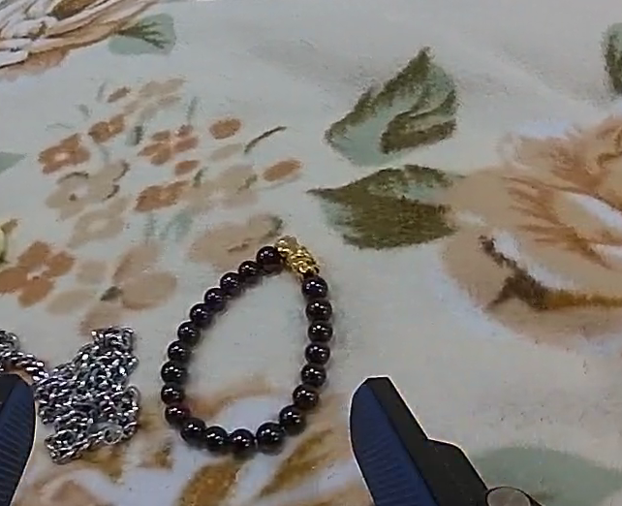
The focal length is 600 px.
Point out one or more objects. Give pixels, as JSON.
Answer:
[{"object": "silver chain", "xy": [83, 396]}]

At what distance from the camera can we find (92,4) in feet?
1.183

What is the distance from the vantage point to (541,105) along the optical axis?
228 millimetres

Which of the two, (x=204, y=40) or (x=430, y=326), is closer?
(x=430, y=326)

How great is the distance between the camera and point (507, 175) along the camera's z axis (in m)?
0.208

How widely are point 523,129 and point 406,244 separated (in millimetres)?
75

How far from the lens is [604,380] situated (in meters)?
0.150

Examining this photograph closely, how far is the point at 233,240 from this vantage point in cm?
21.6

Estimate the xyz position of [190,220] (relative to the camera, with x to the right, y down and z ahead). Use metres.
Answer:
(-0.046, -0.012, 0.226)

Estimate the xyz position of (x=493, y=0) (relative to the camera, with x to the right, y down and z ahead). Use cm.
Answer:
(9.9, -12.6, 27.9)

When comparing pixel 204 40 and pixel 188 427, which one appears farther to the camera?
pixel 204 40

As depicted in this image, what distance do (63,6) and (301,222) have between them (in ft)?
0.925

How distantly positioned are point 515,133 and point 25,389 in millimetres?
194

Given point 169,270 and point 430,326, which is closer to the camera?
point 430,326

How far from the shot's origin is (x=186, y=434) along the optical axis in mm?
165

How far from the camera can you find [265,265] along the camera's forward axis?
0.674ft

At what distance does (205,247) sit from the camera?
0.216 metres

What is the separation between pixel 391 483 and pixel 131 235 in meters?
0.162
